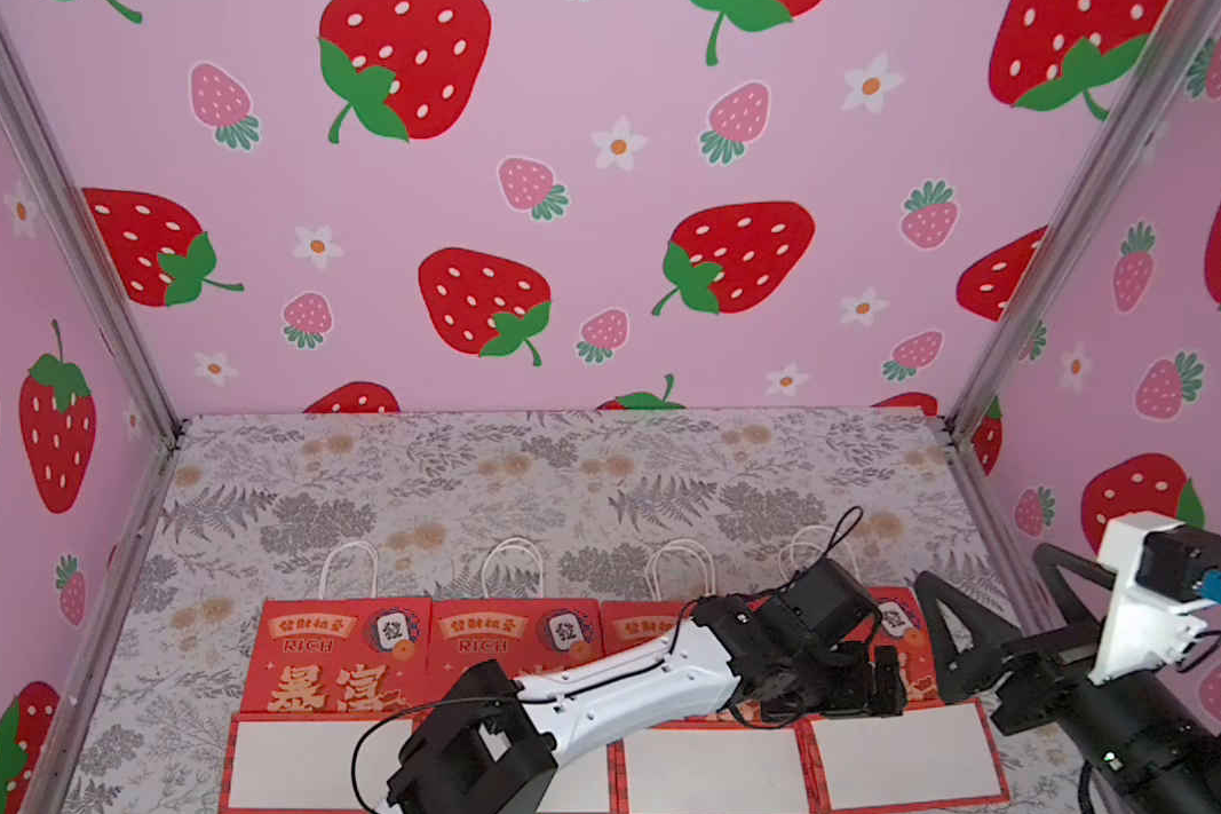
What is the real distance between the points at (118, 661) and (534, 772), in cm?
67.1
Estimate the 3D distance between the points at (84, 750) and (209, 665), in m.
0.156
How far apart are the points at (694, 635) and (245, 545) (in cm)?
67.2
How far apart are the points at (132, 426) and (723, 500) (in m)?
0.847
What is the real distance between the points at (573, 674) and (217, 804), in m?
0.494
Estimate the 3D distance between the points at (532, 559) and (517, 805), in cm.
54.4
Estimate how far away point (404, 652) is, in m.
0.993
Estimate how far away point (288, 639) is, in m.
1.003
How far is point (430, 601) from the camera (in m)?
1.045
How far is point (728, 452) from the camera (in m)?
1.213
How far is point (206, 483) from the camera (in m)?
1.169
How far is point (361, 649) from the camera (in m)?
1.001
